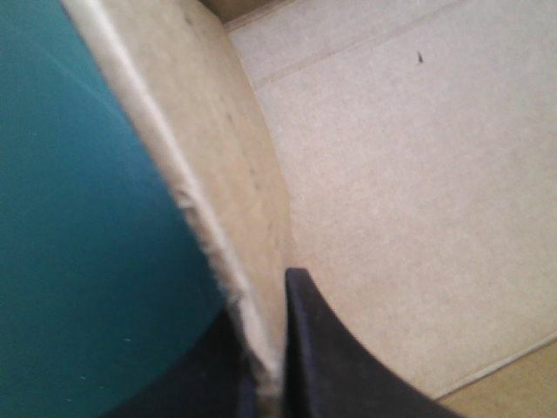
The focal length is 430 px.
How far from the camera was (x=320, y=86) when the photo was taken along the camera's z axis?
8.21 inches

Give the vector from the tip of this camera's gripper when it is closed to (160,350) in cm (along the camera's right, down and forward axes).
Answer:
(-6.2, 5.5, 10.9)

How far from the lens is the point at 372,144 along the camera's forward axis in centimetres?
21.1

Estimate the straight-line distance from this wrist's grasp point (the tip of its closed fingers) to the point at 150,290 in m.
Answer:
0.129

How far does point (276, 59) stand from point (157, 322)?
0.148 metres

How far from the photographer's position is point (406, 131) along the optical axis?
21.1 centimetres

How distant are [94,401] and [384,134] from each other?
0.201 metres

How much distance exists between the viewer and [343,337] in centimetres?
8.2

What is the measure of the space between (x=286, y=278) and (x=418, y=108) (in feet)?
0.444

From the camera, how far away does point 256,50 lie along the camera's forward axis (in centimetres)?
20.5

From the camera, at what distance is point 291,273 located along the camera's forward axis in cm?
11.2

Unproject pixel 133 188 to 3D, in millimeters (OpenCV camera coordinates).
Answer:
(-74, 0, 226)

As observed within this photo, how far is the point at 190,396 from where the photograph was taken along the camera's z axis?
0.205 ft

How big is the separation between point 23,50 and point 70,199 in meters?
0.079

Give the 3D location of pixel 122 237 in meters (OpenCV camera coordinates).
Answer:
(-0.080, 0.026, 0.226)

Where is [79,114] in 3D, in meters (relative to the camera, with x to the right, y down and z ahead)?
(-0.100, -0.037, 0.222)

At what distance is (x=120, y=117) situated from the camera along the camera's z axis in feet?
0.737

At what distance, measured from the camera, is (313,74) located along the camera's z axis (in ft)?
0.683

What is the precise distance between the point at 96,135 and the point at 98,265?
0.067 meters

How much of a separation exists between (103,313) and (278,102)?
14.1 centimetres

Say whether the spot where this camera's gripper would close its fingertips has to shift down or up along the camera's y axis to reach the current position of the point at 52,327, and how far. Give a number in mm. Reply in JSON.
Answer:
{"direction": "down", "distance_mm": 40}

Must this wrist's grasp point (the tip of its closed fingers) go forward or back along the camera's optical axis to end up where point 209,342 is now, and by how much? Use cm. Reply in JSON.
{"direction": "back", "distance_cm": 4.0}
